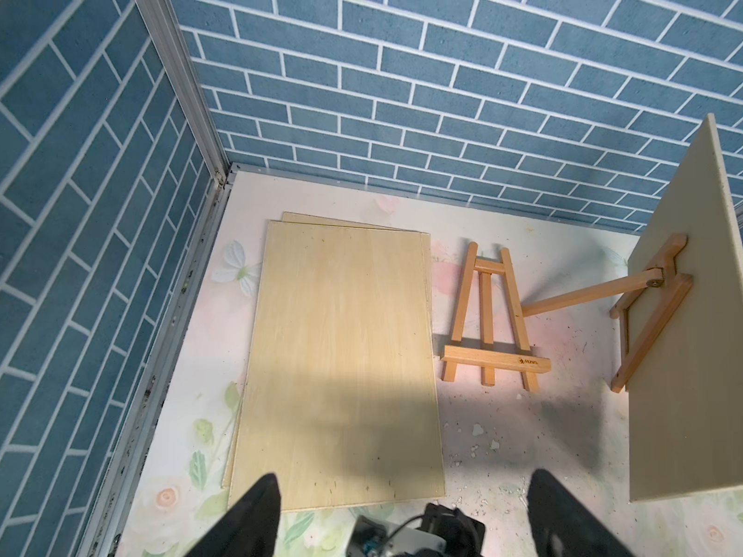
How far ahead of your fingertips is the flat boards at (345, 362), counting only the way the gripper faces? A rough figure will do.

0.36 m

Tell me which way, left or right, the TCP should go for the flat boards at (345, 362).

left

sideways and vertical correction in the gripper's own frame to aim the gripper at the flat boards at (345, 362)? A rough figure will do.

0.10 m left, then 0.23 m down

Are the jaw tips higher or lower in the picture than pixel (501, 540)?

higher

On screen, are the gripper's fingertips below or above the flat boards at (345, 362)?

below

